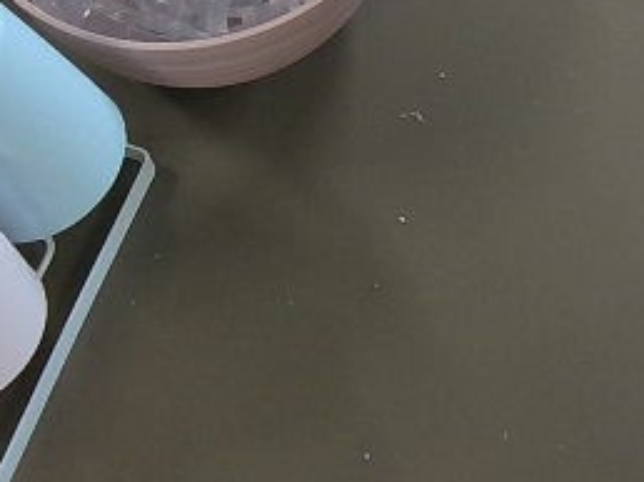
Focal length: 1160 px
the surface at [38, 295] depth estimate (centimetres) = 45.4
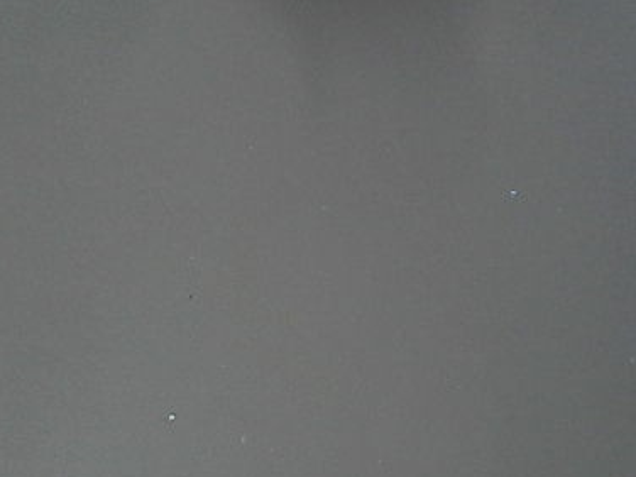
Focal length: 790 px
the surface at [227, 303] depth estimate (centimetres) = 39.8
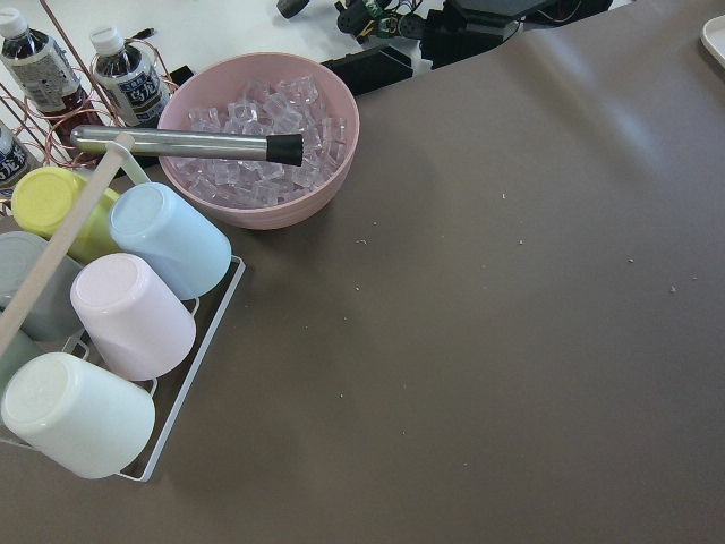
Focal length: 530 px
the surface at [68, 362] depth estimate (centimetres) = 34.9
